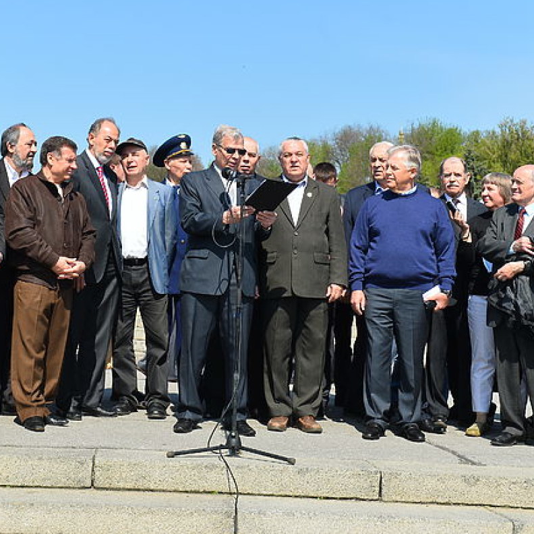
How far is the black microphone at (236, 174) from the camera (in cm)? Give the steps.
Opposite edges: (220, 170), (256, 178)
Physical size across the line of sight: about 25.5 cm
Size in pixels = sqrt((256 - 220)^2 + (178 - 170)^2) = 37 px
Focal length: about 900 px
Depth = focal length * physical size / size in pixels = 900 * 25.5 / 37 = 620.3 cm
